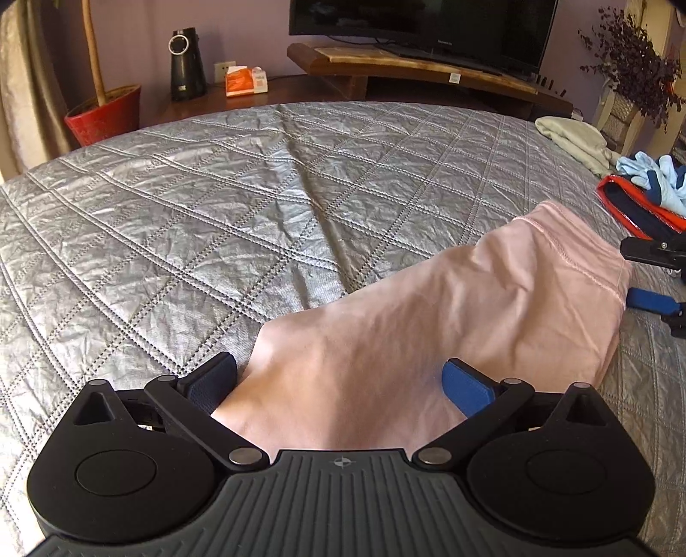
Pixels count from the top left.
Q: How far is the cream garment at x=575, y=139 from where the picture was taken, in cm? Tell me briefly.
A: From the viewpoint of this photo, the cream garment at x=575, y=139 is 37.8 centimetres away.
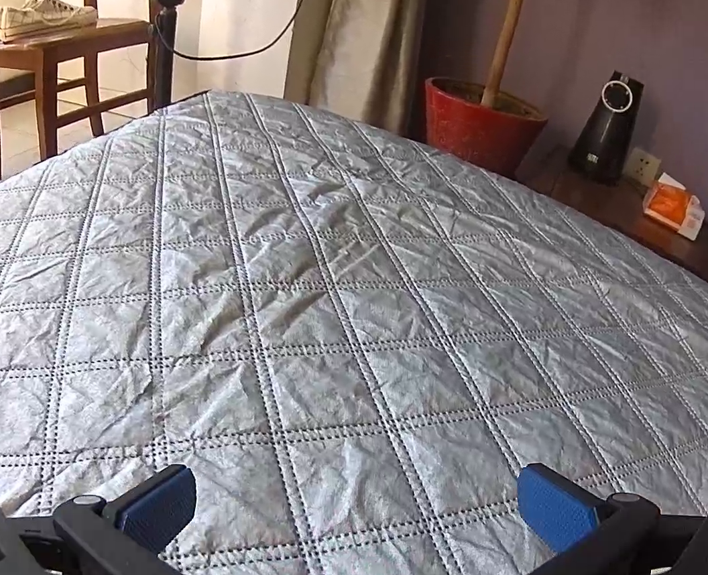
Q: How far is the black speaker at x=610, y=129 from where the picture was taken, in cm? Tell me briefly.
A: From the viewpoint of this photo, the black speaker at x=610, y=129 is 97.4 centimetres away.
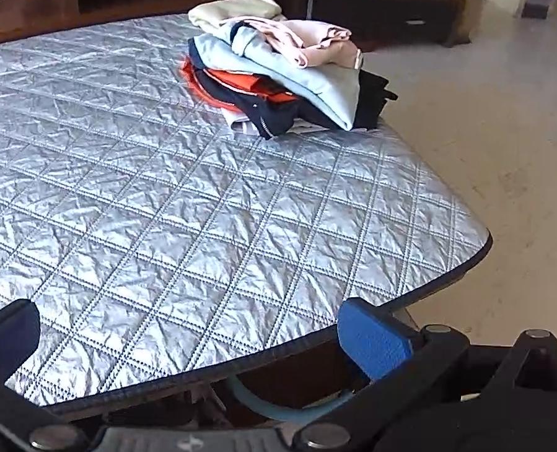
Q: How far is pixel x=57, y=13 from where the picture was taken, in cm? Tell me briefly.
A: From the viewpoint of this photo, pixel x=57, y=13 is 95.5 centimetres away.
